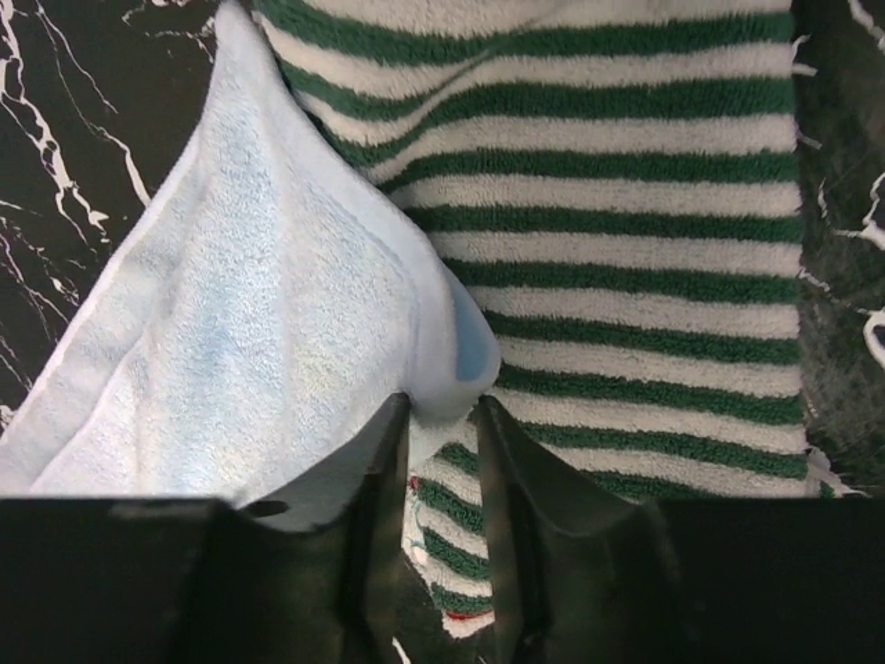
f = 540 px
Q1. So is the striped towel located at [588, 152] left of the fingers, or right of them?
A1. Right

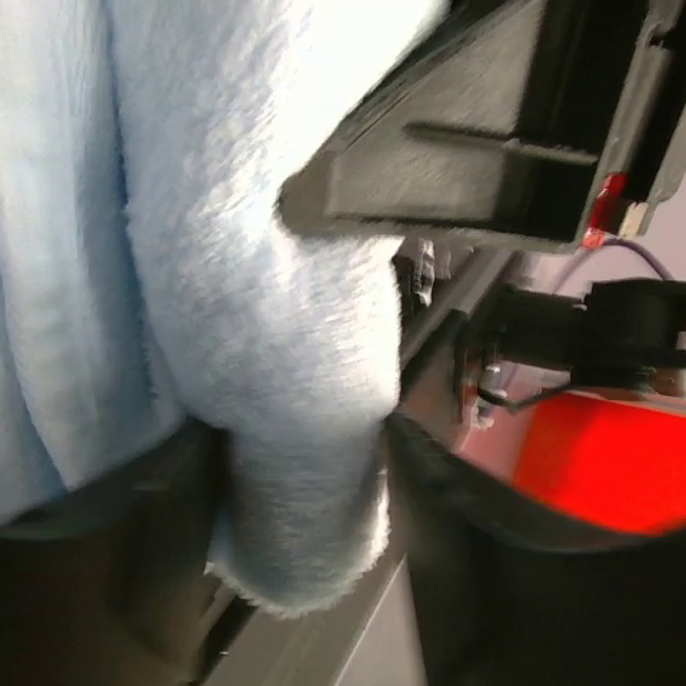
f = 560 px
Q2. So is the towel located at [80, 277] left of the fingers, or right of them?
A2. Left

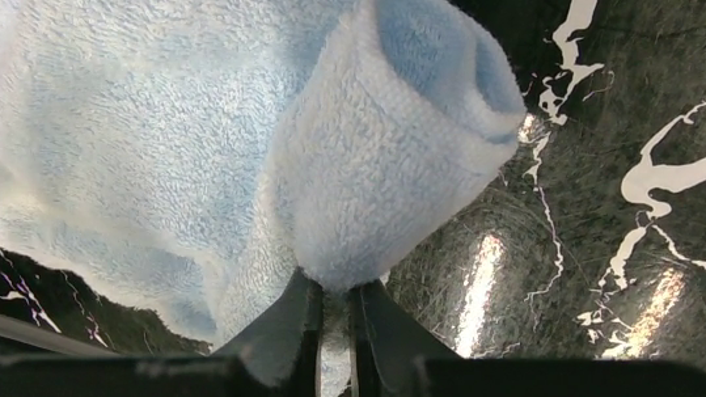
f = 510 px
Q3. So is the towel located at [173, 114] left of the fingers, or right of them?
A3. Left

